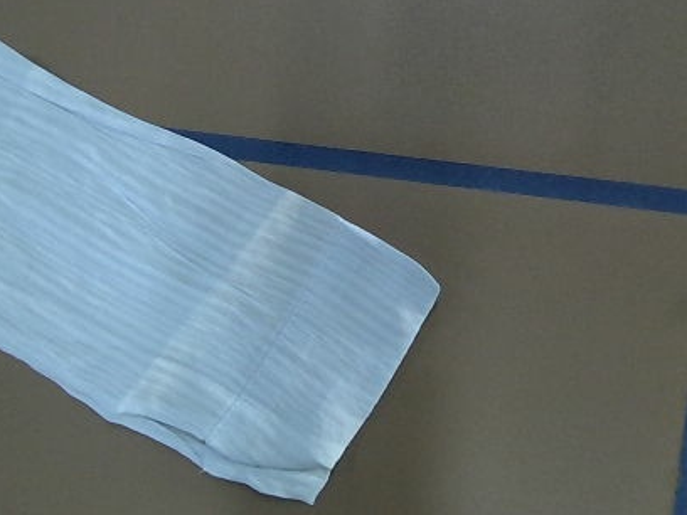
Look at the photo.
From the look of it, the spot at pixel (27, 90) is 346 mm from the camera.
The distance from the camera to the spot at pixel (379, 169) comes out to 327 mm.
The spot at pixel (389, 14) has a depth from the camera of 325 mm.
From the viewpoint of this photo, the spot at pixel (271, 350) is 331 mm away.
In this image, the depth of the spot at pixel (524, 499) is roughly 319 mm.
